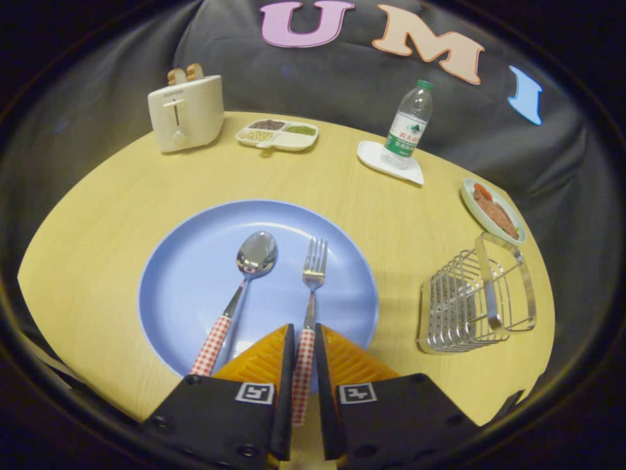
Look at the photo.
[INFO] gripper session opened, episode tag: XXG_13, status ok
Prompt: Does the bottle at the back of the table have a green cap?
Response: Yes, it does.

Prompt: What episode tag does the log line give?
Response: XXG_13

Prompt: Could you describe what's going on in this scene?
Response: A gripper with orange fingers reaches over a light wooden table toward cutlery laid on a large blue plate. Around it are a toaster, a divided dish of small foods, a bottle on a white dish, a plate of food and a metal wire rack. Colourful letters hang on a dark cloth behind the table.

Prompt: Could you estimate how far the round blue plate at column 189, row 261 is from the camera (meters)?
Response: 0.185m

